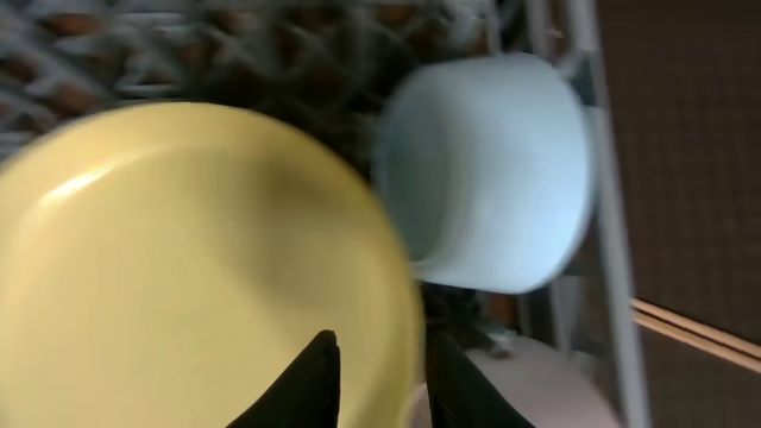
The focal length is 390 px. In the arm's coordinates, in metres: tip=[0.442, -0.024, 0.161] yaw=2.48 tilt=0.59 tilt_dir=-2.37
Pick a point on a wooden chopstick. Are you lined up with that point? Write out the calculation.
Wooden chopstick: at (698, 328)
Spot straight below the gripper: (359, 297)
Offset right in the image ≈ 0.246 m
Offset up in the image ≈ -0.024 m
Image right, in the arm's axes = (cos(yaw), sin(yaw)) = (cos(2.48), sin(2.48)) = (-0.789, 0.614)
Image up, in the arm's axes = (-sin(yaw), cos(yaw)) = (-0.614, -0.789)
Move = offset right × image right + offset up × image up = 0.246 × (-0.789, 0.614) + (-0.024) × (-0.614, -0.789) = (-0.179, 0.170) m
Target = tip + move = (0.442, -0.024) + (-0.179, 0.170) = (0.263, 0.146) m
Distance to move = √((-0.179)² + 0.170²) = 0.247 m
Lined up (within 0.02 m)? 0.247 ≥ 0.02, so no
